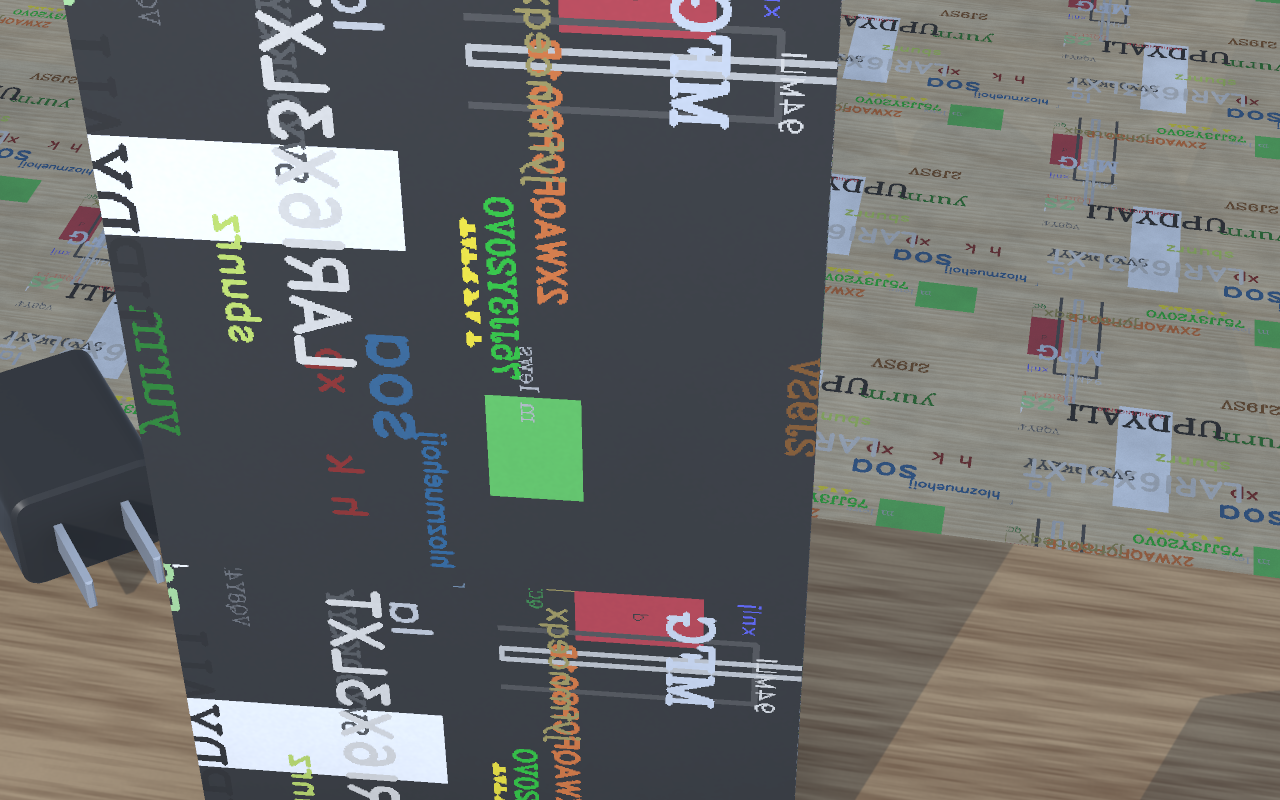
**Question:** Based on this photo, what's the distance between the surface at (x=938, y=539) and the plug at (x=71, y=473) in m? Digits only.
**Answer:** 0.161

**Question:** What's the depth to the surface at (x=938, y=539) in m? Digits only.
**Answer:** 0.456

**Question:** Of the two, the surface at (x=873, y=654) and the surface at (x=939, y=470), which one is farther back?
**Answer:** surface at (x=939, y=470)

**Question:** Not the pixel distance, the real one: how far is the surface at (x=1089, y=3) from the surface at (x=873, y=654) in m? Digits only.
**Answer:** 1.800

